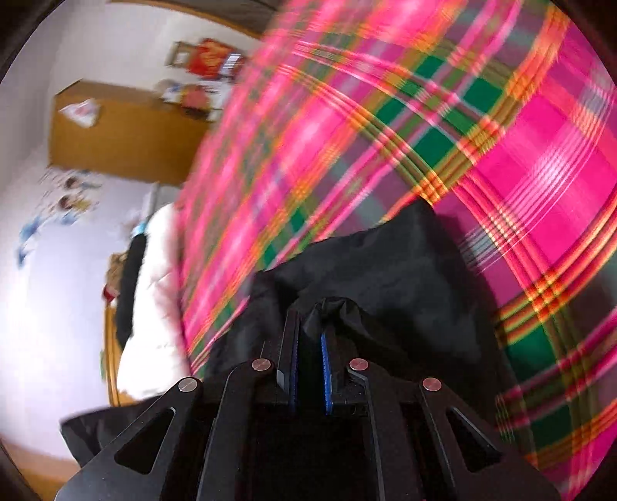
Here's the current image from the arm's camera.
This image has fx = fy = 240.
The surface at (x=319, y=198) is at a depth of 0.30 m.
The distance from the camera to the surface at (x=166, y=244) comes out to 0.93 m.
The straight-line distance between the surface at (x=166, y=244) and the surface at (x=280, y=67) is 0.85 m.
As the crow flies, the surface at (x=393, y=189) to the surface at (x=319, y=198) is 0.11 m.
